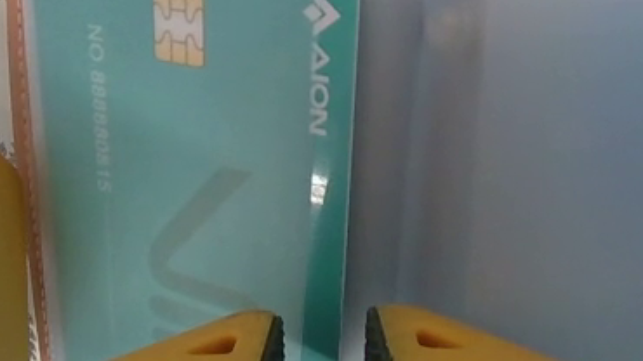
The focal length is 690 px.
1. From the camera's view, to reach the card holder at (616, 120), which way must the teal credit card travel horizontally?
right
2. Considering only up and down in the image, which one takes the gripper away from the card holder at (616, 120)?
down
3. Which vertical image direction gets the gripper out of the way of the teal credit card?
down
